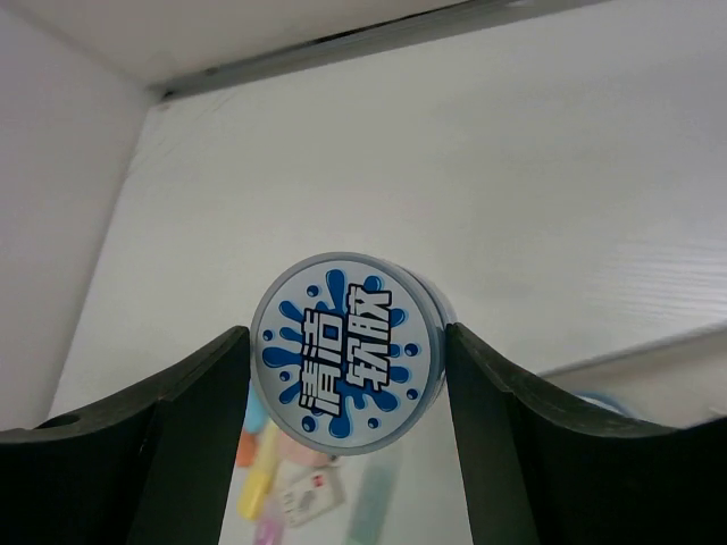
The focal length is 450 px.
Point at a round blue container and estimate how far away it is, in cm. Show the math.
Location: (349, 326)
Edges: (331, 453), (364, 255)
Apparent size = sqrt((364 - 331)**2 + (453 - 255)**2) = 201 px
Actual size ~ 6.3 cm
Depth = focal length * actual size / apparent size = 450 * 6.3 / 201 = 14.1 cm
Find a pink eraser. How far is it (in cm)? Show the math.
Location: (291, 451)
Edges: (278, 443), (323, 466)
Apparent size = sqrt((323 - 278)**2 + (466 - 443)**2) = 51 px
Actual size ~ 4.1 cm
Depth = focal length * actual size / apparent size = 450 * 4.1 / 51 = 36.2 cm
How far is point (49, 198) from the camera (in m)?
0.647
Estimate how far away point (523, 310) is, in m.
0.323
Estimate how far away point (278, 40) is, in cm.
58.4
